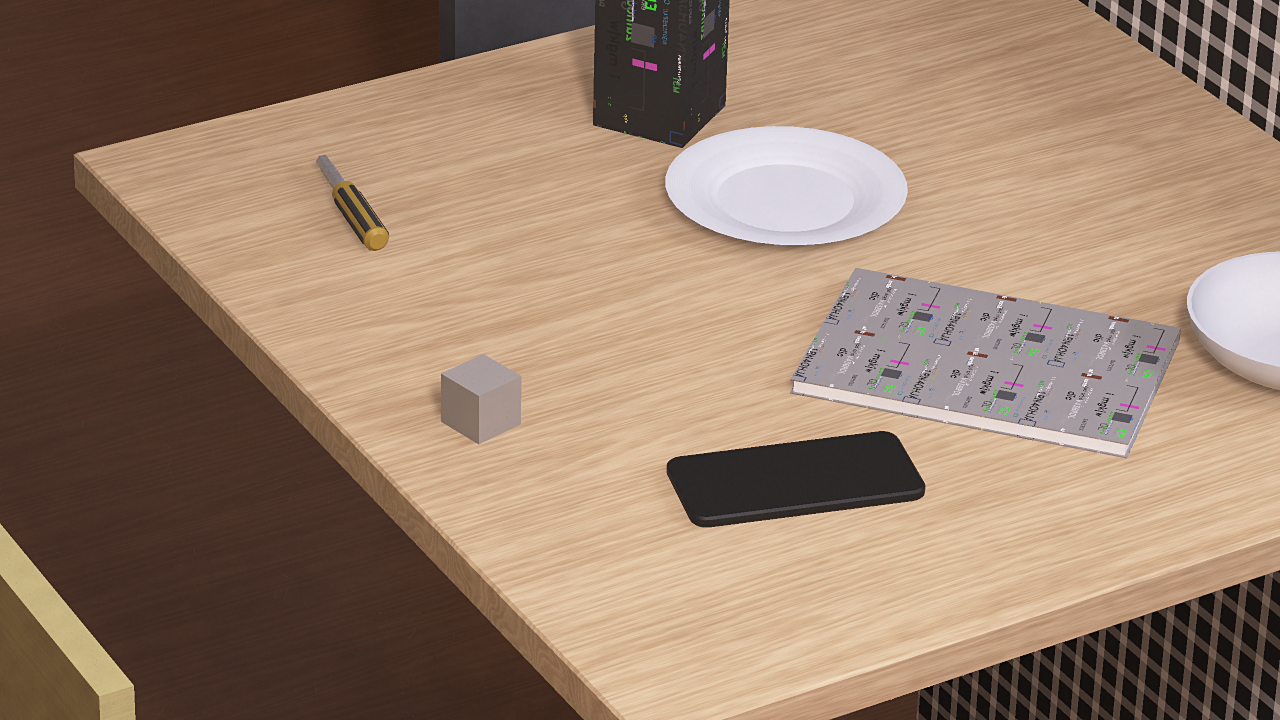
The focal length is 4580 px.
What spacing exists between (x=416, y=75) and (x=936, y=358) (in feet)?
1.746

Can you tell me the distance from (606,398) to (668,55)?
350 mm

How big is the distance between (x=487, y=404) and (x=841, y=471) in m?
0.227

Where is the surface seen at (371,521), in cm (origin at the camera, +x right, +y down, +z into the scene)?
(-26.3, 15.8, 449.6)

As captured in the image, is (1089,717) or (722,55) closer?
(722,55)

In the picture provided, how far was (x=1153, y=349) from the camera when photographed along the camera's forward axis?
2995 mm

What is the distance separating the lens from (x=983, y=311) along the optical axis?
303.1 centimetres

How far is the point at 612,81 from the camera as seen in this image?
3.233m

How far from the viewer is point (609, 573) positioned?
9.113ft

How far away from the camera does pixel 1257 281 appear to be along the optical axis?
120.00 inches

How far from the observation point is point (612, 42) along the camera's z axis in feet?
10.556

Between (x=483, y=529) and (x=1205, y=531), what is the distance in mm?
446

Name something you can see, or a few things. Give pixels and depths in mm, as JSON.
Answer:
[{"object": "plate", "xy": [786, 185], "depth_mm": 3184}, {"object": "block", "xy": [481, 399], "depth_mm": 2882}]

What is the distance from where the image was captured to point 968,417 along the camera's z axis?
115.19 inches

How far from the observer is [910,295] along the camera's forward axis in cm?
304.6

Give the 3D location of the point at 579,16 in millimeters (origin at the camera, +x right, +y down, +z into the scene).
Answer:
(-59, -336, 4480)

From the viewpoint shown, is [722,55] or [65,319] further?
[65,319]

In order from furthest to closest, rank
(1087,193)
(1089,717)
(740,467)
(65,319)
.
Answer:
1. (65,319)
2. (1089,717)
3. (1087,193)
4. (740,467)
